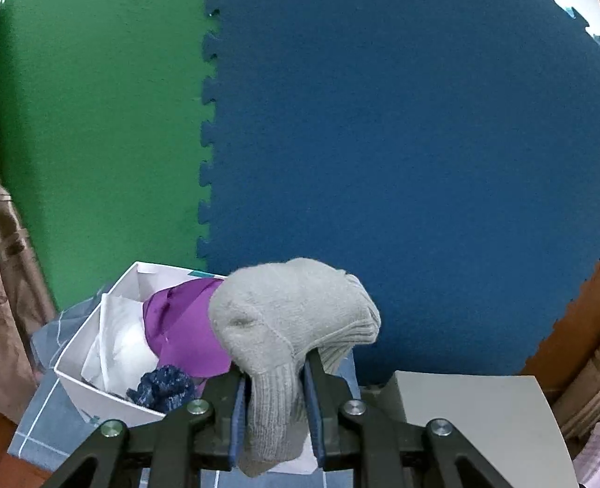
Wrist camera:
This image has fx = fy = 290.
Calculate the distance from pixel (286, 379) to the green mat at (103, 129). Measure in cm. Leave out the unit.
55.3
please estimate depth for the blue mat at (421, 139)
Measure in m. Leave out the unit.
0.403
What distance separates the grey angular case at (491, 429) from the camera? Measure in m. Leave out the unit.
0.361
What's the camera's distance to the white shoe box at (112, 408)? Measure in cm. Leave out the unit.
18.6
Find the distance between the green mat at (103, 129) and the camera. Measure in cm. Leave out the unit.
41.4
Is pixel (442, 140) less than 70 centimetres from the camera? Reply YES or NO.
YES
